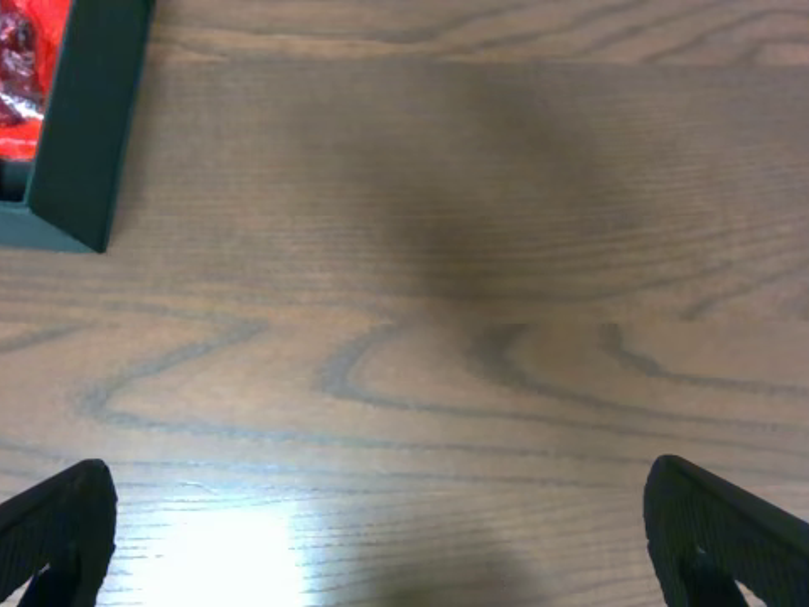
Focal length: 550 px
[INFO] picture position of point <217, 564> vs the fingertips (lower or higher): lower
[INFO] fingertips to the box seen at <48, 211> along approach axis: 191 millimetres
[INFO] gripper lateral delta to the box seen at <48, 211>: left by 162 millimetres
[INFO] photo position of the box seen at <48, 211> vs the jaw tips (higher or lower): higher
